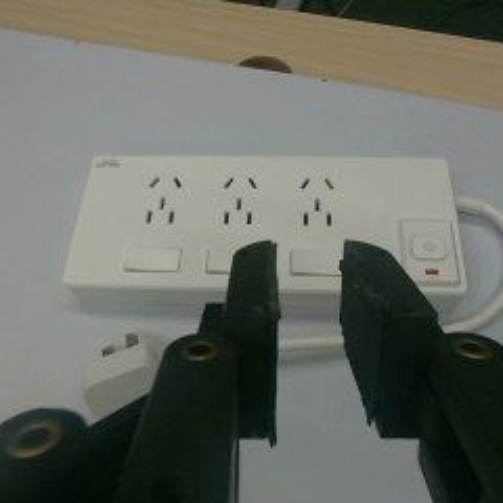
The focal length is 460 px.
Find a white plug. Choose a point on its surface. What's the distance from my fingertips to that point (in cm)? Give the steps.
Where the fingertips would meet: at (303, 277), depth: about 11.2 cm
White plug: at (118, 376), depth: about 20.6 cm
Forward = object depth - fingertip depth = 20.6 - 11.2 = 9.4 cm
Right of the fingertips: about -7.6 cm
Down from the fingertips: about 5.0 cm
Total distance = sqrt(forward^2 + right^2 + down^2) = sqrt(9.4^2 + (-7.6)^2 + 5.0^2) = 13.1 cm
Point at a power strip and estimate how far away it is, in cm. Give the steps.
Pixel: (175, 210)
Opposite edges: (75, 227), (458, 235)
Apparent span = sqrt((458 - 75)^2 + (235 - 227)^2) = 383 px
Real span: about 21.1 cm
Distance = focal length * real span / apparent span = 460 * 21.1 / 383 = 25.3 cm
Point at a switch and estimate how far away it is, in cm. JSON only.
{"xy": [149, 258], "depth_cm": 24.5}
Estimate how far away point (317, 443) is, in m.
0.224
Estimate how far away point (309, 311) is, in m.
0.247
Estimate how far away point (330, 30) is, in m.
0.387
